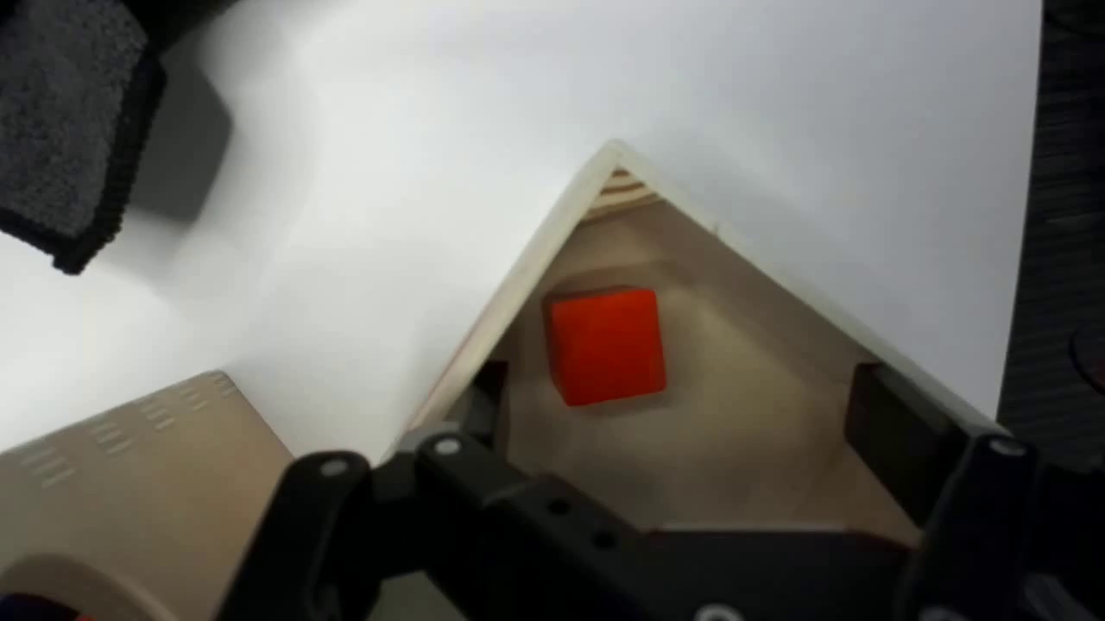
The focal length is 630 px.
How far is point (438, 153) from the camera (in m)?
0.197
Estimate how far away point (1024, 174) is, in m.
0.218
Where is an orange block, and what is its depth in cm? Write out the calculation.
Location: (600, 324)
Endpoints: (548, 353), (660, 339)
Span in the image = sqrt((660 - 548)^2 + (353 - 339)^2) = 113 px
Physical span ≈ 3.3 cm
Distance from the camera = focal length * physical span / span in the image = 630 * 3.3 / 113 = 18.4 cm
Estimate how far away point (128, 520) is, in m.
0.124
